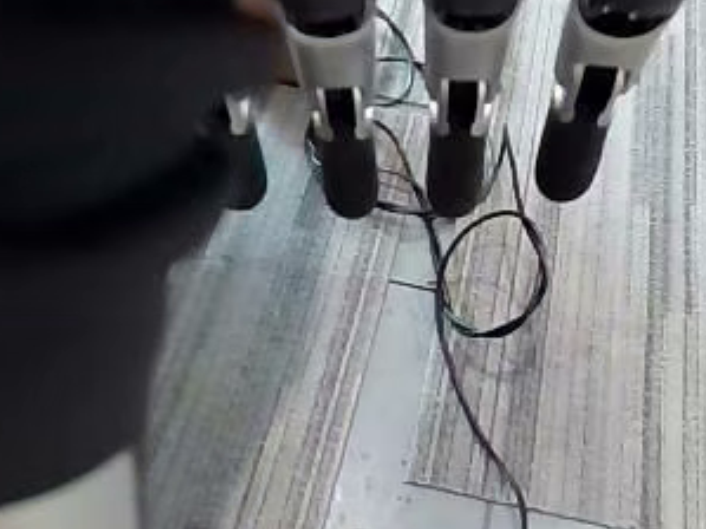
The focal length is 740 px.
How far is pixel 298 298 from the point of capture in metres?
0.800

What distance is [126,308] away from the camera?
0.231ft

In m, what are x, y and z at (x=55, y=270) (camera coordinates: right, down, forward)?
(-0.024, 0.001, 0.065)

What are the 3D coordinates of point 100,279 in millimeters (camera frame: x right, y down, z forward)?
(-22, 2, 68)

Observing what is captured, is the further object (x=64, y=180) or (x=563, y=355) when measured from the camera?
(x=563, y=355)

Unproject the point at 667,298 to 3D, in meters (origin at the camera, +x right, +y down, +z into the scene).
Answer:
(0.339, 0.036, 0.767)

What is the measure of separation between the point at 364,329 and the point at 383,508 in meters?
0.194

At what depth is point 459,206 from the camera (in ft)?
0.670

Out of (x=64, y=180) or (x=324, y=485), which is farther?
(x=324, y=485)

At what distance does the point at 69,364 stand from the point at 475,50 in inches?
4.76

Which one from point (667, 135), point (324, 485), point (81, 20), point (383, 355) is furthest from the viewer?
point (667, 135)

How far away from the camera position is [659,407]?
69.9 cm

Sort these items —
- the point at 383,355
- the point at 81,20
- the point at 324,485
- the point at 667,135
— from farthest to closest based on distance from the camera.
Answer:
the point at 667,135
the point at 383,355
the point at 324,485
the point at 81,20

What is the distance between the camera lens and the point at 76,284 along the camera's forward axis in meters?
0.066

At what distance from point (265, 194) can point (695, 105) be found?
543 mm

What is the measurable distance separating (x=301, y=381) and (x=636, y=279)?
0.378m

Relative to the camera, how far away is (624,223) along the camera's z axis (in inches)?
32.46

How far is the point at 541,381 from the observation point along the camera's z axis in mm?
725

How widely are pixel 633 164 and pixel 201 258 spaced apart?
0.512m

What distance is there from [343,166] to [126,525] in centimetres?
12.7

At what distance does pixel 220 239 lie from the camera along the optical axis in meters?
0.850

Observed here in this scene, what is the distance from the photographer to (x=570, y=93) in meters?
0.154

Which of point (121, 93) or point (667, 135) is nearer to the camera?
point (121, 93)
